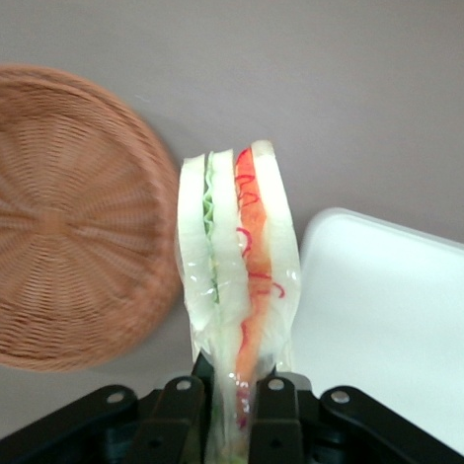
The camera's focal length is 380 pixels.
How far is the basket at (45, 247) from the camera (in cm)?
36.5
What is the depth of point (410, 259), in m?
0.42
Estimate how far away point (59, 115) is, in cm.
37.9
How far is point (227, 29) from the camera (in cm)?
38.9
